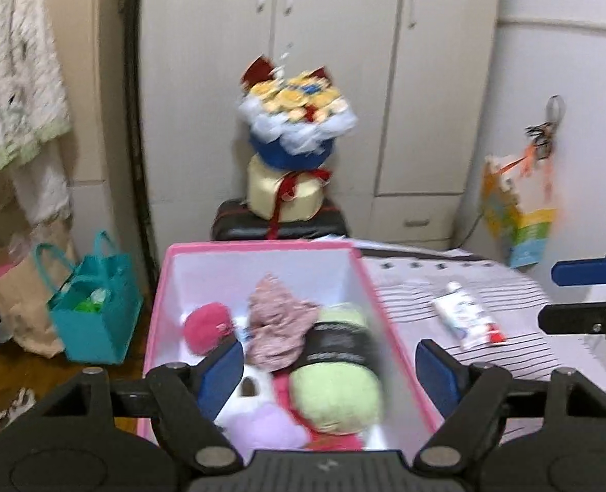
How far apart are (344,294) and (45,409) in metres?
0.410

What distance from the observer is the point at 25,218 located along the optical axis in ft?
3.320

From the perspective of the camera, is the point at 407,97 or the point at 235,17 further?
the point at 407,97

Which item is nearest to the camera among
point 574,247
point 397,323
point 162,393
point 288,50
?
point 162,393

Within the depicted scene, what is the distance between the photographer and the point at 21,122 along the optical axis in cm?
77.8

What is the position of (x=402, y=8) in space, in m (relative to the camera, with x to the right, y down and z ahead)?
(0.274, -0.687, 0.926)

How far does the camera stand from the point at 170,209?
1113 mm

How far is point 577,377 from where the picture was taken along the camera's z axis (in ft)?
0.254

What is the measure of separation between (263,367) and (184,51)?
883 millimetres

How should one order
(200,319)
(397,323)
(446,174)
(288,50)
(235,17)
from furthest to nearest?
(446,174)
(288,50)
(235,17)
(397,323)
(200,319)

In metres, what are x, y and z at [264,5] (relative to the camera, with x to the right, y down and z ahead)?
(-0.110, -0.636, 0.866)

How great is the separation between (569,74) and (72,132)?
145.2 centimetres

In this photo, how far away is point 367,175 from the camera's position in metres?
1.196

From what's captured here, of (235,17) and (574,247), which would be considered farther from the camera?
(235,17)

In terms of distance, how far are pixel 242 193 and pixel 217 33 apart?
0.480 m

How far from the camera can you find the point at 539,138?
2.773ft

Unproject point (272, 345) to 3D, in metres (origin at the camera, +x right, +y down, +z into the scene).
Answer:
(-0.029, 0.090, 0.343)

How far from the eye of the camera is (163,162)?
40.75 inches

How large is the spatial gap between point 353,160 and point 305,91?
1.281ft

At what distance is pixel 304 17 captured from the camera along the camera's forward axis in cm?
90.2

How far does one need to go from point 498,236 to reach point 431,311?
1.940 feet

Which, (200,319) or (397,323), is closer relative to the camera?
(200,319)

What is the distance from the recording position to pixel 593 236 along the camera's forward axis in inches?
28.00
